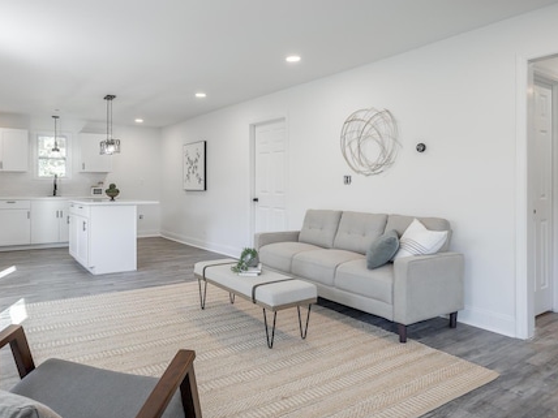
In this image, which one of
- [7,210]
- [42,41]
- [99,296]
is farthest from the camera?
[7,210]

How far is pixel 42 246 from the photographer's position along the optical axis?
7.11 meters

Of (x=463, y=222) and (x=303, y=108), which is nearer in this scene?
(x=463, y=222)

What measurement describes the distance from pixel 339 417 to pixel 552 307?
9.68 ft

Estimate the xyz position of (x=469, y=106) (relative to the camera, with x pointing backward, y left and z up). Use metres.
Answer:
(-3.61, -1.61, 0.88)

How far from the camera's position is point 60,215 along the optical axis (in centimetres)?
721

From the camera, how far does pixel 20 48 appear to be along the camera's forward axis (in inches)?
143

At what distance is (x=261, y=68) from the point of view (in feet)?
14.9

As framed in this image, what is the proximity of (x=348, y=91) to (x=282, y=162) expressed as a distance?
4.78ft

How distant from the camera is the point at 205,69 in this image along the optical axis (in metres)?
4.52

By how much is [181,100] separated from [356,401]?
512 cm

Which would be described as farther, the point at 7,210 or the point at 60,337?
the point at 7,210

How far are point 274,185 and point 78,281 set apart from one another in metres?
2.88

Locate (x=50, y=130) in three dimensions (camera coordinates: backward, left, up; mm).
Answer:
(-7514, 4508, 1541)

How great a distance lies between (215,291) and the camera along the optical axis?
4404 mm

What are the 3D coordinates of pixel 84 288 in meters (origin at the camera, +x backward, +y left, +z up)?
(-4.41, 2.21, -0.90)

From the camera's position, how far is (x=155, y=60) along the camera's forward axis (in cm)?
413

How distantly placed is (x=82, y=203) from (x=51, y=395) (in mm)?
4481

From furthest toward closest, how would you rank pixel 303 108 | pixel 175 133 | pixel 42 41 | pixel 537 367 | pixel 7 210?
pixel 175 133
pixel 7 210
pixel 303 108
pixel 42 41
pixel 537 367

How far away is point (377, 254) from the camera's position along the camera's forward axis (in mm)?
3380

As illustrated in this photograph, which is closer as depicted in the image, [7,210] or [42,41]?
[42,41]

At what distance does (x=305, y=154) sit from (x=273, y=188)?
0.89 metres

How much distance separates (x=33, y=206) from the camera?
6904 mm
